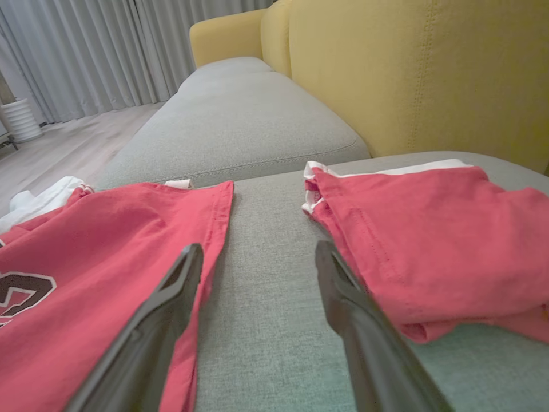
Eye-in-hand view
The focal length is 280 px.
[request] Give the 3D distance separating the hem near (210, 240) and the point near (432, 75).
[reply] approximately 42.9 centimeters
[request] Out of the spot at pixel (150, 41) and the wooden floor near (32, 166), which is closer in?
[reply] the wooden floor near (32, 166)
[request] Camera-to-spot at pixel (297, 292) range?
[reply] approximately 18.2 centimeters
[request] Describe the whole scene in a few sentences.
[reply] Two red pieces of fabric with some white parts, which look like clothes, lie on a long sofa with grey seats and a yellow back. The dark fingers of a gripper point forward from the bottom of the view. Behind the sofa are grey curtains, a pale wood-look floor and a white ribbed pot at the left.
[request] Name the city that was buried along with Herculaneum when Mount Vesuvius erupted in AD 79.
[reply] Pompeii
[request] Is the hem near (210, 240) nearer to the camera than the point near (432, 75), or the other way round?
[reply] the hem
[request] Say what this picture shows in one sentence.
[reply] A gripper's two dark fingers reach over a grey and yellow sofa with red and white fabric items lying on it.
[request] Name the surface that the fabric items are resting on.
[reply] They are resting on the grey seat of a sofa.
